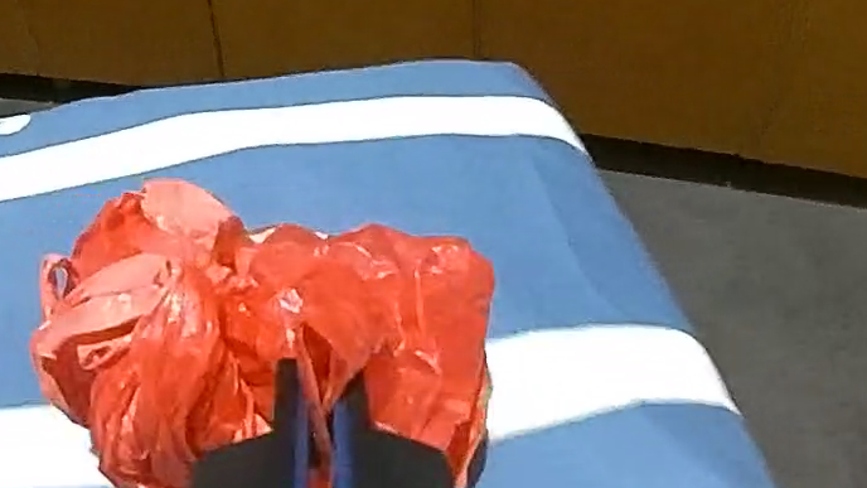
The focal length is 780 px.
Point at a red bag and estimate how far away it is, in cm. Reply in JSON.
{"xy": [172, 312], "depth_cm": 13.9}
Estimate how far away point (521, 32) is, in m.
0.961
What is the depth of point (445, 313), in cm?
14.8
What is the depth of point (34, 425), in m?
0.206
